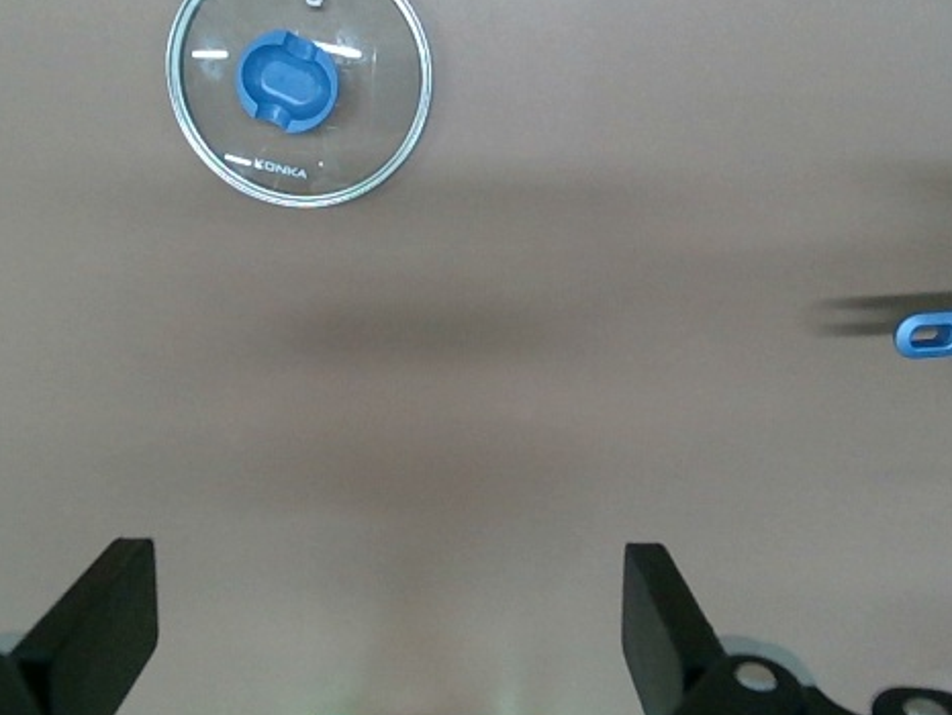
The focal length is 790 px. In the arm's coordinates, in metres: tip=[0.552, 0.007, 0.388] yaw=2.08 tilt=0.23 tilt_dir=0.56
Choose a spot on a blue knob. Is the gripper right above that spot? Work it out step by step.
Blue knob: pixel (284, 70)
Where the gripper would land: (421, 170)
Error right in the picture ≈ -0.080 m
Error up in the picture ≈ 0.072 m
Picture right, in the arm's axes = (cos(yaw), sin(yaw)) = (cos(2.08), sin(2.08)) = (-0.487, 0.873)
Picture up, in the arm's axes = (-sin(yaw), cos(yaw)) = (-0.873, -0.487)
Move = error right × picture right + error up × picture up = -0.080 × (-0.487, 0.873) + 0.072 × (-0.873, -0.487) = (-0.024, -0.105) m
New position = tip + move = (0.552, 0.007) + (-0.024, -0.105) = (0.528, -0.098) m
Length of the move = √((-0.024)² + (-0.105)²) = 0.108 m
Lined up (within 0.02 m)? 0.108 ≥ 0.02, so no
